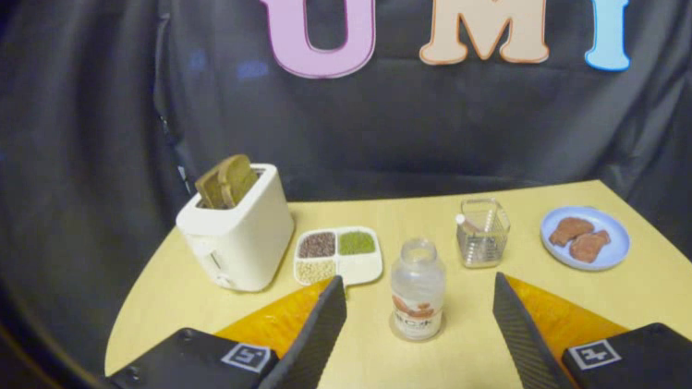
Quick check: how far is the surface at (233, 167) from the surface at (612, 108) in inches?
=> About 38.4 inches
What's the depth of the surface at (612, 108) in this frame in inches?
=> About 23.1 inches
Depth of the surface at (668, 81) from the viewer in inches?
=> About 19.2 inches
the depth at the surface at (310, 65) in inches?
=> About 26.3 inches
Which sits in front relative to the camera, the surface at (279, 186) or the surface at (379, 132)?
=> The surface at (279, 186)
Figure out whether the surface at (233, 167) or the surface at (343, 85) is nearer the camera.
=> The surface at (233, 167)
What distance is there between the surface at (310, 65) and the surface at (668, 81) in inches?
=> About 45.1 inches
